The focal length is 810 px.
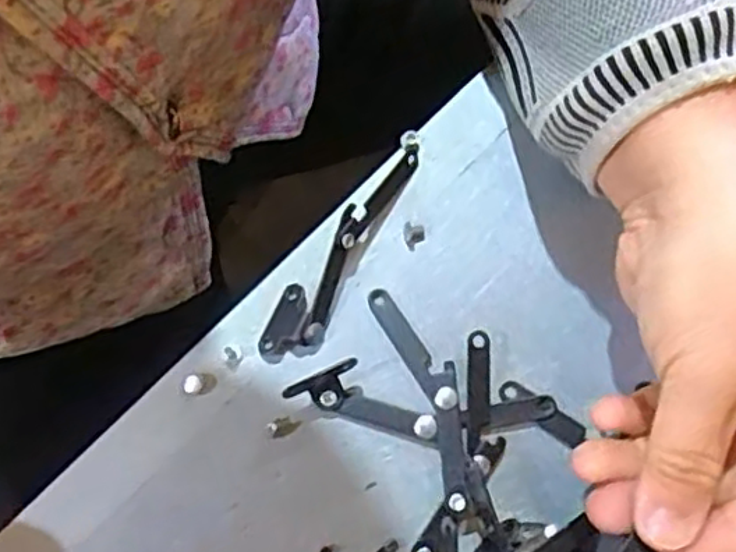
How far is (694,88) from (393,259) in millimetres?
124

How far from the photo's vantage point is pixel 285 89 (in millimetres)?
441

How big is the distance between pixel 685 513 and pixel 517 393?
0.263 feet

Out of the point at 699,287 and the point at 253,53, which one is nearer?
the point at 699,287

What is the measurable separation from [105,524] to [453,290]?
0.155 metres

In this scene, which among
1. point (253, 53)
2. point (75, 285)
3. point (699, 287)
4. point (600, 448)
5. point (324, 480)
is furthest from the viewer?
point (75, 285)

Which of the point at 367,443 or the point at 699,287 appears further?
the point at 367,443

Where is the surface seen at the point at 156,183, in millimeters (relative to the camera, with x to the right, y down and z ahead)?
(-91, -40, 346)

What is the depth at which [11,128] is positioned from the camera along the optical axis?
0.830 ft

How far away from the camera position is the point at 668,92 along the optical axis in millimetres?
248

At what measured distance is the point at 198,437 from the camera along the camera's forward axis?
30.0cm

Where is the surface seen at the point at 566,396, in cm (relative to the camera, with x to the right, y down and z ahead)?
(7.4, 4.5, 30.8)

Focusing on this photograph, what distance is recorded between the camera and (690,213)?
235 millimetres

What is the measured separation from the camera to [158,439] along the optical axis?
30.0cm

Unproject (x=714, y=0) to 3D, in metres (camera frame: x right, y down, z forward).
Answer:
(0.106, -0.084, 0.251)

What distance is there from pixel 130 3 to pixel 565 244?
183 millimetres

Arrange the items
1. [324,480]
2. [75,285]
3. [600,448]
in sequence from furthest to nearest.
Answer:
[75,285]
[324,480]
[600,448]

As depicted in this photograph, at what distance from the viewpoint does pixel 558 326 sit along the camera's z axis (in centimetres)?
31.4

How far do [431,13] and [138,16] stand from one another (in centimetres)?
26.3

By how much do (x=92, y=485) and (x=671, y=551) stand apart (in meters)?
0.197

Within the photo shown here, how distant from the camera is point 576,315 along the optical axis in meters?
0.315

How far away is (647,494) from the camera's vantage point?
245mm

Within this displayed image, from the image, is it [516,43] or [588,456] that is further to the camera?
[516,43]
